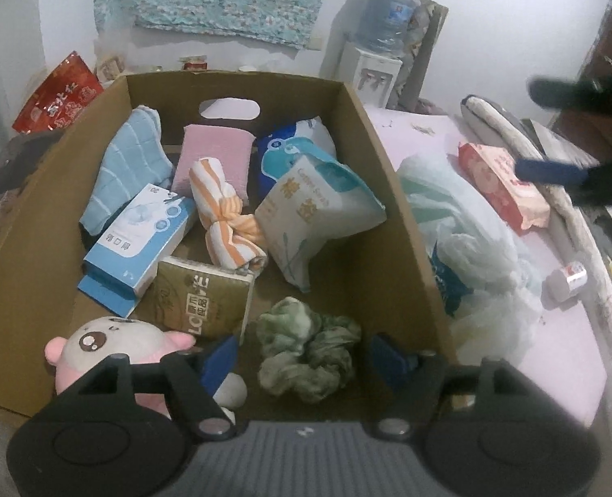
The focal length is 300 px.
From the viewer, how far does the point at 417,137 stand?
54.4 cm

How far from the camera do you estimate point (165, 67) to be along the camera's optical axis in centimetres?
140.8

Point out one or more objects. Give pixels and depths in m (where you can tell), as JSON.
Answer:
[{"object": "striped orange cloth", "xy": [229, 221], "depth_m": 0.260}, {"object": "plush toy", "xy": [111, 348]}, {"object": "cardboard box", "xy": [392, 215], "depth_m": 0.205}]

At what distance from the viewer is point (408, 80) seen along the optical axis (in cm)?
159.2

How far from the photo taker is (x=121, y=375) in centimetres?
7.3

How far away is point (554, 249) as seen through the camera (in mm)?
410

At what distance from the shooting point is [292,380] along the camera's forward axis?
0.594 ft

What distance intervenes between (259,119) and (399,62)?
1473mm

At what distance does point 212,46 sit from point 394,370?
1839 millimetres

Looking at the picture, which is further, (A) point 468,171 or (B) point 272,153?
(A) point 468,171

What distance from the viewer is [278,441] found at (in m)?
0.051

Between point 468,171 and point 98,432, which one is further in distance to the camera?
point 468,171

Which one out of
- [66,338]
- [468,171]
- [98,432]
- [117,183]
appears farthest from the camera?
[468,171]

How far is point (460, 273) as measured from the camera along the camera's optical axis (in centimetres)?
20.9

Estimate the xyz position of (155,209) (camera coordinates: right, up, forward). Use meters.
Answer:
(-0.148, 0.040, 0.273)

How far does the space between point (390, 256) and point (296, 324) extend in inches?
3.09

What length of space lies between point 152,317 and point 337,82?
33.2cm

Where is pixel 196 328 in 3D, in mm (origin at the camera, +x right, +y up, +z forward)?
(-83, -60, 215)
